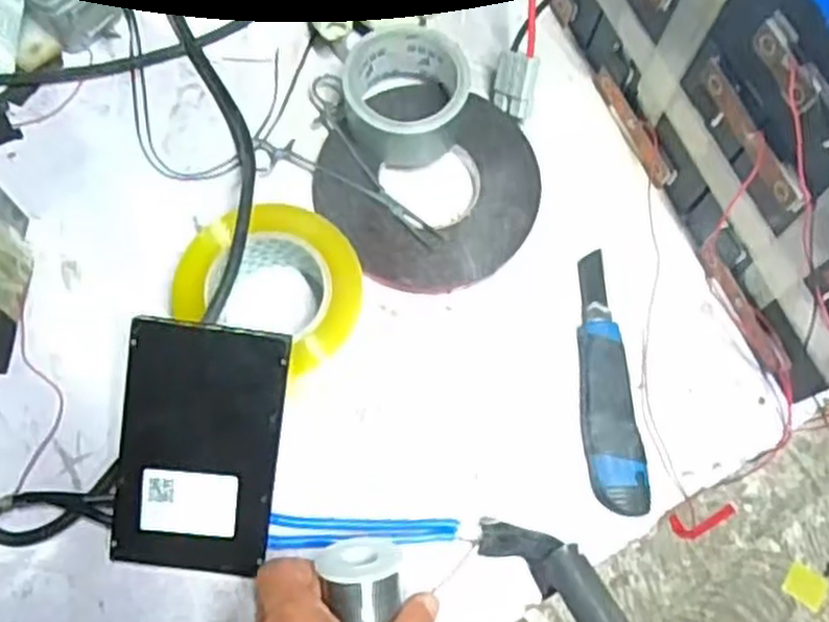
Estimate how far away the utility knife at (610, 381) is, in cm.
60.5
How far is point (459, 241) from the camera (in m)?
0.635
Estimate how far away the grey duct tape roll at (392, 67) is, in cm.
63.8
